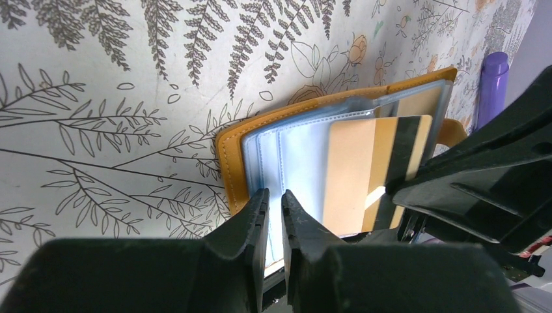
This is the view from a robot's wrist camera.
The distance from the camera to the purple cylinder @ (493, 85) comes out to 41.2 cm.
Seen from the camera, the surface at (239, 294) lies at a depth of 6.2 cm.
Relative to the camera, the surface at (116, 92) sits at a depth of 8.9 cm.
